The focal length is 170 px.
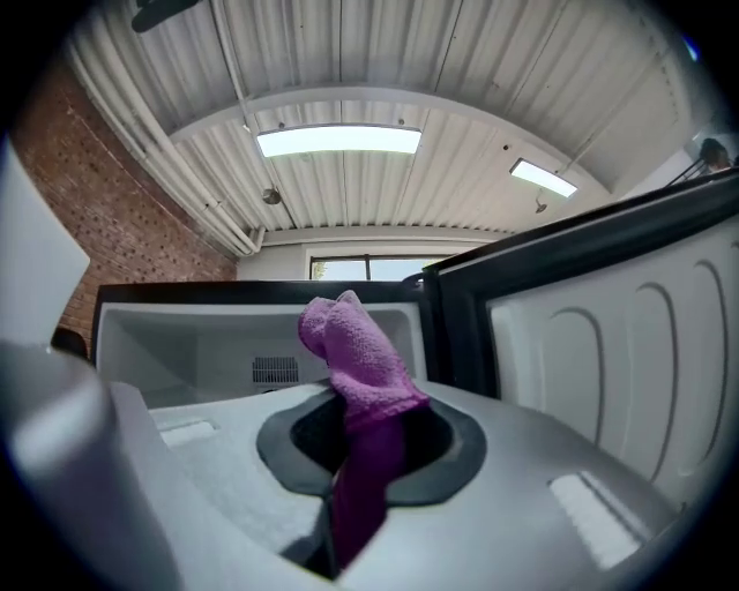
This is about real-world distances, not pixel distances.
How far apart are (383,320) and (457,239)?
2.994 m

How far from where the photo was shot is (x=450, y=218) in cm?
246.7

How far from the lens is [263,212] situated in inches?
77.88

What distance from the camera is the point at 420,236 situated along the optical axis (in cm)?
258.7

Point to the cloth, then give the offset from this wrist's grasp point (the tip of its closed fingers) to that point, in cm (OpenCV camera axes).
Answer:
(352, 352), offset (-0.5, -2.2, -1.9)

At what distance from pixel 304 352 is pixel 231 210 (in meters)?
2.500

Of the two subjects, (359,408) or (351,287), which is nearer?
(359,408)

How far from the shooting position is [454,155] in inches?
55.84

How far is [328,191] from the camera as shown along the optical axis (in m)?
1.815

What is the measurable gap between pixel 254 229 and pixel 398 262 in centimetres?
233.7

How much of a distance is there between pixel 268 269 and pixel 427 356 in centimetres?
275.0

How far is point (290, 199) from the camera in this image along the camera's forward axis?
1836 mm

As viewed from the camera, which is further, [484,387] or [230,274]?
[230,274]

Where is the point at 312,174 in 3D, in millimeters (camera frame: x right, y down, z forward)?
(-660, -1233, 1569)

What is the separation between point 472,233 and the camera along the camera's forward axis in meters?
2.718

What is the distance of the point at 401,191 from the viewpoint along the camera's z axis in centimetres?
191.1

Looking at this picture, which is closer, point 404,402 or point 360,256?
point 404,402

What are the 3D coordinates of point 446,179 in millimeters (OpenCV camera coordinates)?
(821, -1311, 1736)
